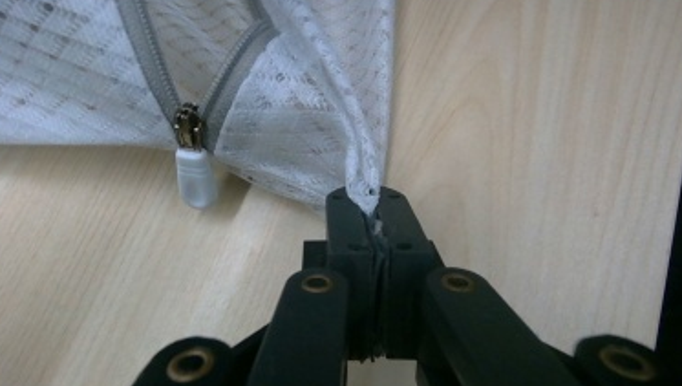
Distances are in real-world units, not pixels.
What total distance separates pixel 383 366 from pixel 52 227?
0.10m

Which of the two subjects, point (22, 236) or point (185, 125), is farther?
point (22, 236)

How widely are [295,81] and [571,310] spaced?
0.10 meters

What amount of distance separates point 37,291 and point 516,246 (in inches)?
5.53

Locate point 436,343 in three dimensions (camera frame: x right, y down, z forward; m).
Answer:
(0.015, 0.024, 0.064)

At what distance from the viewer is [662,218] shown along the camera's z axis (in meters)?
0.12

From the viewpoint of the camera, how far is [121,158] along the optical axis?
0.12 meters

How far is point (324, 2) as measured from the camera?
11.9 centimetres

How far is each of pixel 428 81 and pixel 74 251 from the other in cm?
12.0

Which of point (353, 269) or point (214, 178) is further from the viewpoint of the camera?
point (214, 178)

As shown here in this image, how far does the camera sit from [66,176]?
122 mm

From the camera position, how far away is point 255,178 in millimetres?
99

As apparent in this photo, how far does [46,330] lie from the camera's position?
0.366 feet

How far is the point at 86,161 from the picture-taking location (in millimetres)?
123

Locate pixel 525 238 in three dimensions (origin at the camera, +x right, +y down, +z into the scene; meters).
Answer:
(0.053, 0.013, 0.116)

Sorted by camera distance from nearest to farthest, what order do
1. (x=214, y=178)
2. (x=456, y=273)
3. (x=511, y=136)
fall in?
(x=456, y=273) < (x=214, y=178) < (x=511, y=136)

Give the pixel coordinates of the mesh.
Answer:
(53, 55)

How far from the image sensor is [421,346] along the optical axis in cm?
7.1
